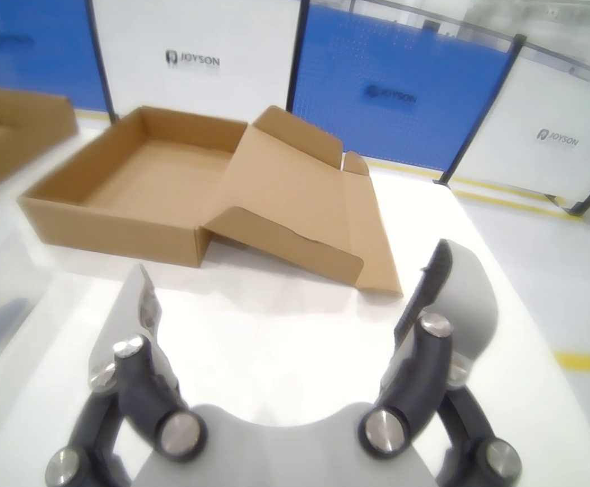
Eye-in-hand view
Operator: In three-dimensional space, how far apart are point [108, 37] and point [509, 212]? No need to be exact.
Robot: My estimate is 3.67 m.
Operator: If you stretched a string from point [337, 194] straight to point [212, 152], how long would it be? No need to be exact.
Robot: Around 0.27 m, point to point.
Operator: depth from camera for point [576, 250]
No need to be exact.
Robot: 2.26 m.
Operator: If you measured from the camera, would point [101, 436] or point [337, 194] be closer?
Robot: Point [101, 436] is nearer.
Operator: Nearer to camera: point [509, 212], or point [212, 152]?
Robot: Looks like point [212, 152].
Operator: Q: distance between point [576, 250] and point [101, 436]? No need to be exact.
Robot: It's about 3.37 m.
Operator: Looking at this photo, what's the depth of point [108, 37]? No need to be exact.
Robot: The depth is 1.92 m.
